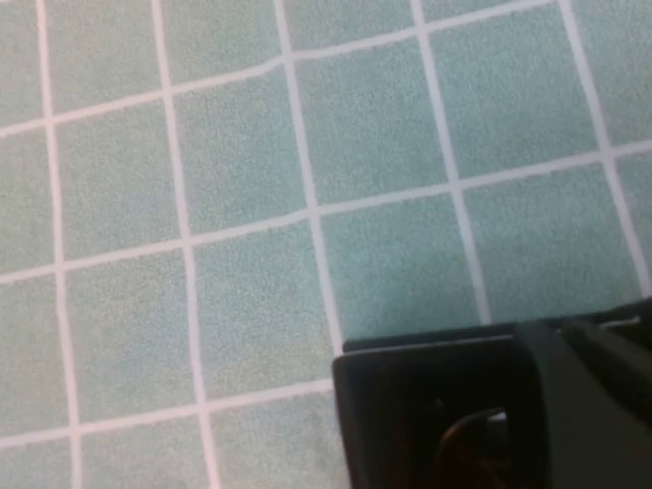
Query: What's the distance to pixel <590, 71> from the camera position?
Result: That's 16.7 centimetres.
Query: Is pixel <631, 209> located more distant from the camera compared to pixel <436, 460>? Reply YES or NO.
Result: YES
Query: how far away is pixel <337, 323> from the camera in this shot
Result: I'd estimate 16.6 centimetres.
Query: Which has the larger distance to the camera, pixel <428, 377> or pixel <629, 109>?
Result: The farther one is pixel <629, 109>.
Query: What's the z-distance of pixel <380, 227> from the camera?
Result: Around 16.9 centimetres.
